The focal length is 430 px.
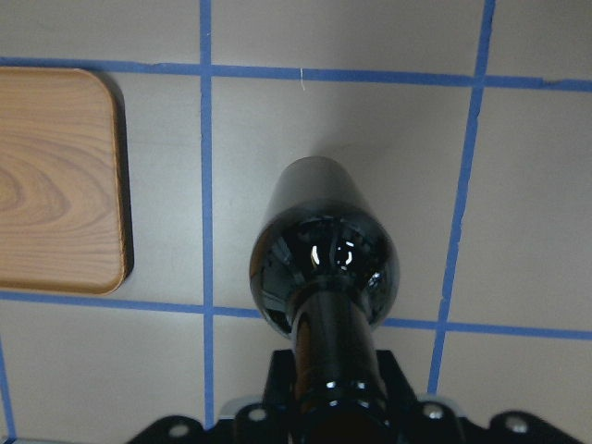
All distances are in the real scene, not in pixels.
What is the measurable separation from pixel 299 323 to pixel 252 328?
0.302 m

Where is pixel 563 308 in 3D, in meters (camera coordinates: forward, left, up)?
(0.423, -0.261, -0.087)

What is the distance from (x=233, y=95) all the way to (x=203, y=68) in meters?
0.035

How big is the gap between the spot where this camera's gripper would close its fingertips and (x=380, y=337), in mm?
299

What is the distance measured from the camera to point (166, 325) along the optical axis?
0.457m

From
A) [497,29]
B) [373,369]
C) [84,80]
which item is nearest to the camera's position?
[373,369]

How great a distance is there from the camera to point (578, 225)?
40.1 centimetres

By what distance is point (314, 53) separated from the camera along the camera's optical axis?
1.237 ft

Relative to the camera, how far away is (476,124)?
38.3 centimetres

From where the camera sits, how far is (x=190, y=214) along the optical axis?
0.423 m

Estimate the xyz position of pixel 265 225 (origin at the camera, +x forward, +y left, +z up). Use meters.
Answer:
(0.219, 0.018, -0.002)

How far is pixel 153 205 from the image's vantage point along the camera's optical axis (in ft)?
1.389

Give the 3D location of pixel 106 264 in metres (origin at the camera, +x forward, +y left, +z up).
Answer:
(0.440, 0.199, -0.044)

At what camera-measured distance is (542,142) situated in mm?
383

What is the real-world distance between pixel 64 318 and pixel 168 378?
13.0 centimetres

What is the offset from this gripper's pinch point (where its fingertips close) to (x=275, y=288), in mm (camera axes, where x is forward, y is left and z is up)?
(35, 23, 28)

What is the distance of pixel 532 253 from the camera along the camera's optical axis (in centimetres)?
41.1

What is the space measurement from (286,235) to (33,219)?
35.4 centimetres

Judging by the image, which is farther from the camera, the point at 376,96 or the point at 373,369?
the point at 376,96

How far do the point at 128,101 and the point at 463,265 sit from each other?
35.7cm

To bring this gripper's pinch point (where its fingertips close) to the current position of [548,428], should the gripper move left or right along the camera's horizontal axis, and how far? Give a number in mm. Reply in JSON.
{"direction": "right", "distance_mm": 49}

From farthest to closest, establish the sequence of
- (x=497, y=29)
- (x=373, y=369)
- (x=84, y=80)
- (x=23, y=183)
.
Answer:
(x=23, y=183)
(x=84, y=80)
(x=497, y=29)
(x=373, y=369)

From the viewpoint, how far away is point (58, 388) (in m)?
0.487

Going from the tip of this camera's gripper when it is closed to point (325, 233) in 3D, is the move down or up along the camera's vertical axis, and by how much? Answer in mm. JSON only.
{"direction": "up", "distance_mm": 53}

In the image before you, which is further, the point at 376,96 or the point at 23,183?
the point at 23,183

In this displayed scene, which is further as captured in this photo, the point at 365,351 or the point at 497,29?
the point at 497,29

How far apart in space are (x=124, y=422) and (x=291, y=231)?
0.423m
